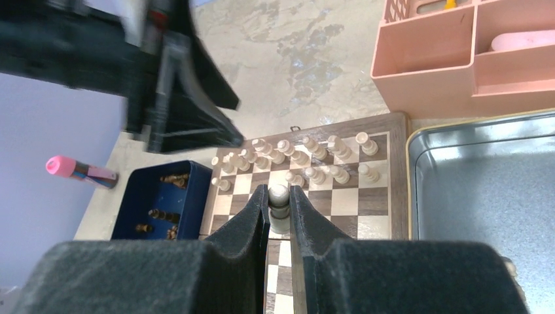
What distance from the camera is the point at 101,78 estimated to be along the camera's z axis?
0.191 meters

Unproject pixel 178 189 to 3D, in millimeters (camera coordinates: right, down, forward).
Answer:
(-192, 51, 522)

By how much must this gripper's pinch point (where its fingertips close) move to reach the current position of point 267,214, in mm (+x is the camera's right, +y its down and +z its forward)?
(-4, 4, -46)

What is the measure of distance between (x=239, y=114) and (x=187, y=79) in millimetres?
312

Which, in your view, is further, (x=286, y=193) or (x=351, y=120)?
(x=351, y=120)

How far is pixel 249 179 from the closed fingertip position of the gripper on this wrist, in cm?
25.4

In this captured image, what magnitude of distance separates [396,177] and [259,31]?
419mm

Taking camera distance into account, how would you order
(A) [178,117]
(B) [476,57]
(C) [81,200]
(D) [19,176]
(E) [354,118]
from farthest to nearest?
1. (C) [81,200]
2. (D) [19,176]
3. (E) [354,118]
4. (B) [476,57]
5. (A) [178,117]

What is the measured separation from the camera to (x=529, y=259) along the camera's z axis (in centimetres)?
22.9

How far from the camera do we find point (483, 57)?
0.810 ft

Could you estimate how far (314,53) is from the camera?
45.3 cm

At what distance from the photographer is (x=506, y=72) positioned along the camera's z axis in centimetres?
25.8

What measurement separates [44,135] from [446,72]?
80.5 centimetres

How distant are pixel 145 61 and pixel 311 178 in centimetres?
21.5

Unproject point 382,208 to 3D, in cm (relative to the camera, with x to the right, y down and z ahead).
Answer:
(10.0, 4.7, 28.5)

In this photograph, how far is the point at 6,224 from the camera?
2.010 ft

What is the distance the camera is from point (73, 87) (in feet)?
0.639

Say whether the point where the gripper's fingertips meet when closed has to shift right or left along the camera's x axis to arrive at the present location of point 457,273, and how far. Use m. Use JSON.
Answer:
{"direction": "right", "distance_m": 0.021}

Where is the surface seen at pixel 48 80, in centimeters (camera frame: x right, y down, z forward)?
(-15.7, -5.4, 18.7)

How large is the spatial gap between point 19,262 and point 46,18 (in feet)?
2.368

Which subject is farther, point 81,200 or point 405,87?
point 81,200

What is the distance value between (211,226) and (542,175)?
376 mm

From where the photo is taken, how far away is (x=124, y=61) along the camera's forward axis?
18.8cm

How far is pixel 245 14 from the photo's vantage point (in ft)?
2.013

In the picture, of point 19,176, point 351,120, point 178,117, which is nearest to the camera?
point 178,117

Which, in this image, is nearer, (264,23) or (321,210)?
(321,210)

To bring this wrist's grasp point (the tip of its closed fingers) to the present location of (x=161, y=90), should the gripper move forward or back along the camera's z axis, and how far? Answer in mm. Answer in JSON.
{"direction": "forward", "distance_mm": 39}
